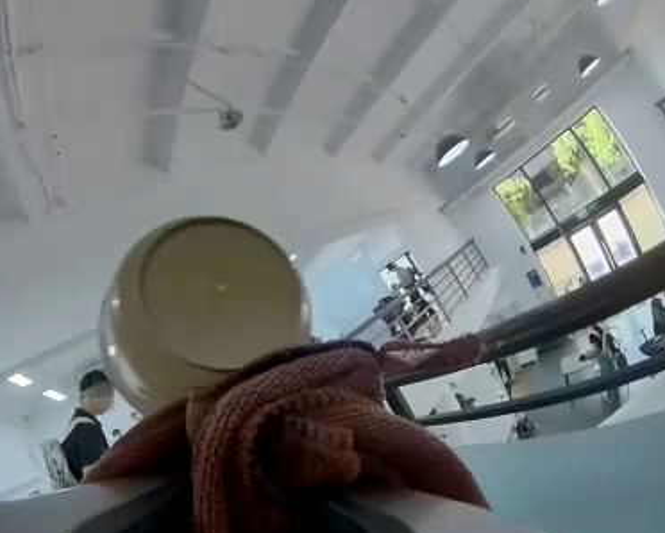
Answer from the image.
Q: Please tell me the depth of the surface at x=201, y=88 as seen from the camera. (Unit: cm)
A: 194.6 centimeters
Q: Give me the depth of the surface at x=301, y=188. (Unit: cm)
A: 391.3 centimeters
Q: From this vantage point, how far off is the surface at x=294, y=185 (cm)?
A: 384.5 centimeters
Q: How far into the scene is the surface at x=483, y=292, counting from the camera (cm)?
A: 550.9 centimeters
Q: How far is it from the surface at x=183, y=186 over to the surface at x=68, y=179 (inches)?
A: 47.8 inches
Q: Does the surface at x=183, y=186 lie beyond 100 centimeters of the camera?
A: yes
